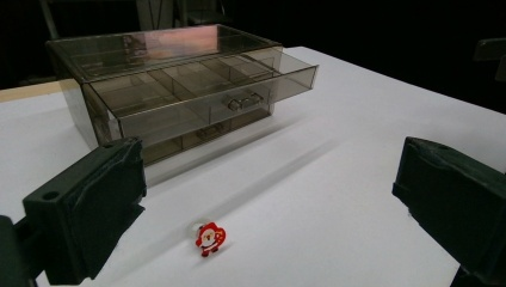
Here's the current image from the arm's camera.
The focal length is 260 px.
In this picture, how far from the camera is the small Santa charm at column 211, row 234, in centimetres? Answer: 19.9
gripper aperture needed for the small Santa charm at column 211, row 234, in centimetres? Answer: 2.2
